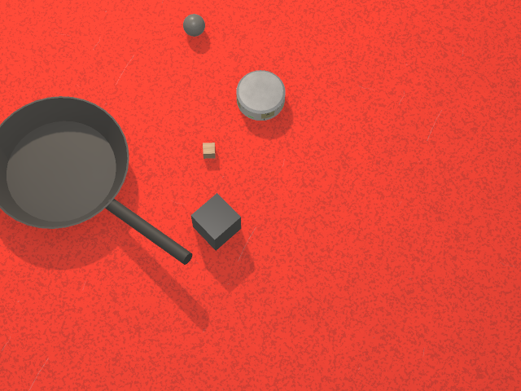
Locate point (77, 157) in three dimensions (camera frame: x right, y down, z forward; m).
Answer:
(-0.313, -0.065, 1.559)

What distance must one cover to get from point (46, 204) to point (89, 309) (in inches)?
7.78

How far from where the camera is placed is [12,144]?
1.560 metres

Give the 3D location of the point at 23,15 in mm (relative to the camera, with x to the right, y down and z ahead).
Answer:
(-434, -328, 1665)

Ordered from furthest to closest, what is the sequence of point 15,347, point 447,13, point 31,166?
point 447,13 > point 31,166 > point 15,347

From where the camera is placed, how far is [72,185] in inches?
60.64

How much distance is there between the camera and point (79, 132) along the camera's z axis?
5.172 feet

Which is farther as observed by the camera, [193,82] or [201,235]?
[193,82]

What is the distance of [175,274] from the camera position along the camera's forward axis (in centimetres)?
149.0

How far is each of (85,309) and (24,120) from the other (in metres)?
0.348

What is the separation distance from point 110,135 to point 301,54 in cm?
37.4

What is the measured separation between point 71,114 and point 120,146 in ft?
0.365

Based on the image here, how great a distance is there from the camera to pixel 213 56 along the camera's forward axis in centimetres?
163.9

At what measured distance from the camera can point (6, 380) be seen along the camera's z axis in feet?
4.670

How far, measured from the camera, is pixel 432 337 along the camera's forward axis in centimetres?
145.6

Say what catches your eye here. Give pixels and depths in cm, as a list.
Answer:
- ball [194, 24]: 161.9 cm
- block [208, 151]: 154.8 cm

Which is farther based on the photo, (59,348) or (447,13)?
(447,13)

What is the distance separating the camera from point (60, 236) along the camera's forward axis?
151.1 centimetres
